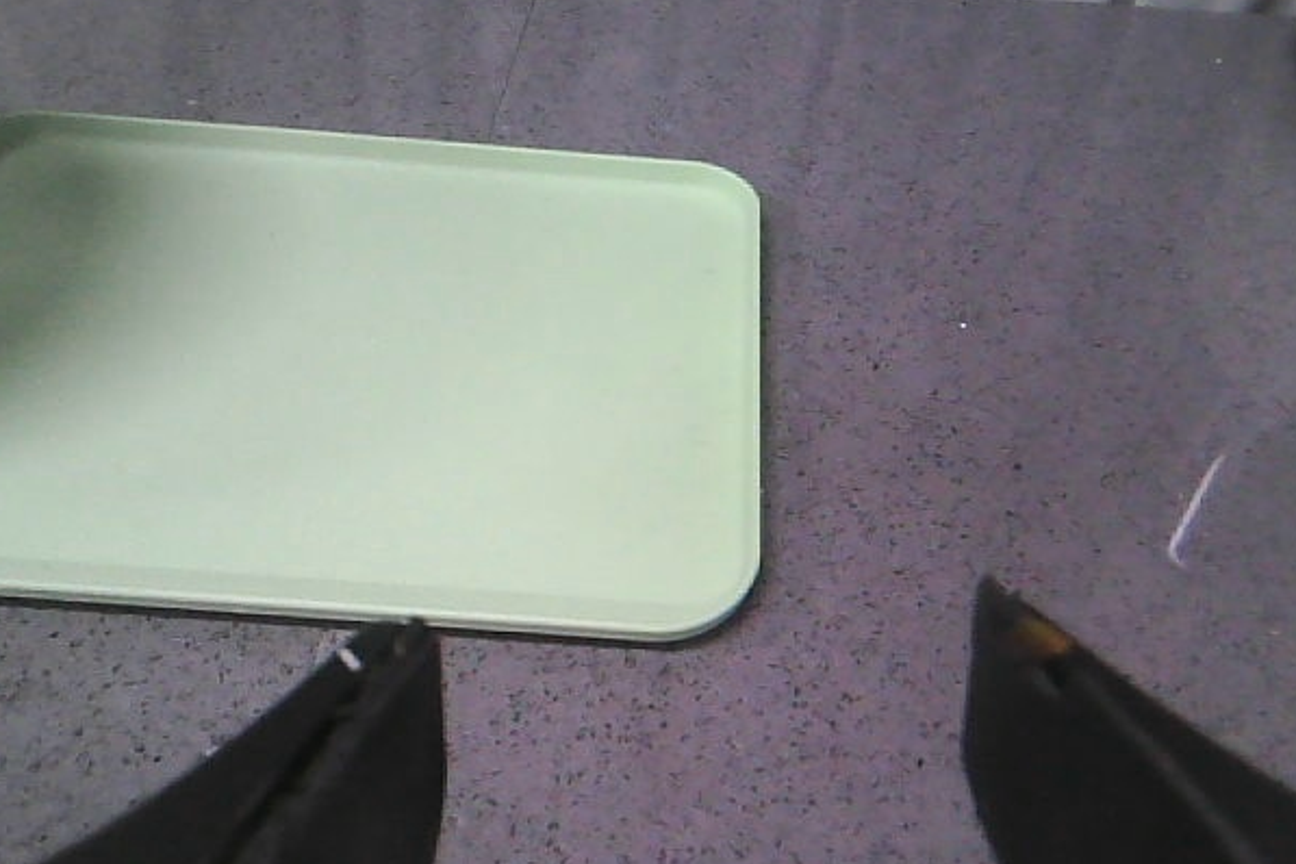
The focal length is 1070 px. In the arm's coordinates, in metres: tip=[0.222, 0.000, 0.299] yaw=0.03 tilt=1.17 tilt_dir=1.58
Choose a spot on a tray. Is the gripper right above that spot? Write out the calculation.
Tray: at (315, 374)
Going straight down, the gripper lands: below the image
Gap right in the image ~ -0.138 m
Gap up in the image ~ 0.241 m
Image right, in the arm's axes = (cos(yaw), sin(yaw)) = (cos(0.03), sin(0.03)) = (1.000, 0.030)
Image up, in the arm's axes = (-sin(yaw), cos(yaw)) = (-0.030, 1.000)
Move = gap right * image right + gap up * image up = -0.138 * (1.000, 0.030) + 0.241 * (-0.030, 1.000) = (-0.145, 0.237) m
Target = tip + move = (0.222, 0.000) + (-0.145, 0.237) = (0.077, 0.237) m
Length of the move = sqrt((-0.145)**2 + 0.237**2) = 0.278 m
Lined up (within 0.02 m)? 0.278 >= 0.02, so no
